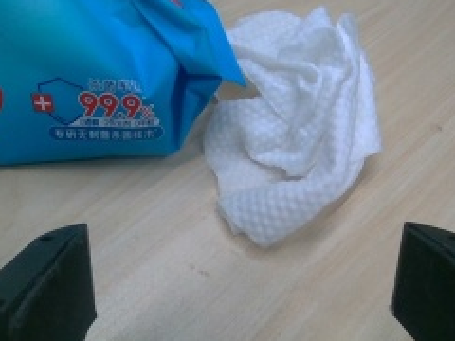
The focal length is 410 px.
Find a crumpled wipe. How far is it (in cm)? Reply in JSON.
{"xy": [294, 127], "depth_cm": 17.0}
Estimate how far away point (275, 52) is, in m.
0.185
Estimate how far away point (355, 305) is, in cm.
15.1
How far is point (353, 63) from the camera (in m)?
0.158
